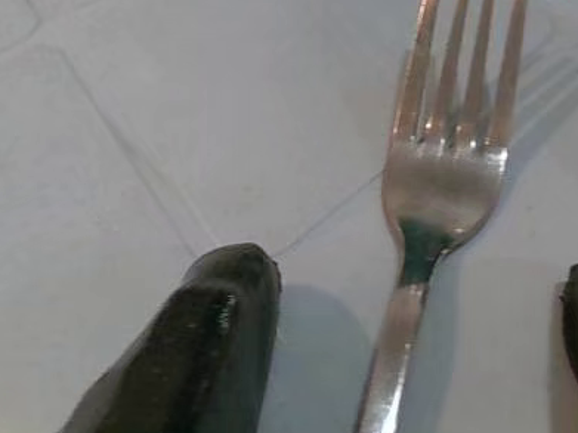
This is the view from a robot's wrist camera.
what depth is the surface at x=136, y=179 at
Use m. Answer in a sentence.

Seen from the camera, the surface at x=136, y=179 lies at a depth of 0.133m.

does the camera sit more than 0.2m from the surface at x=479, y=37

no

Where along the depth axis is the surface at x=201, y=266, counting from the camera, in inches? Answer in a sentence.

Measured from the camera, the surface at x=201, y=266 is 3.7in away.

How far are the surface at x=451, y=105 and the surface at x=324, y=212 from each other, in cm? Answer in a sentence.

Measured point to point, the surface at x=451, y=105 and the surface at x=324, y=212 are 3.6cm apart.

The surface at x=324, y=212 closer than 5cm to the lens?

no

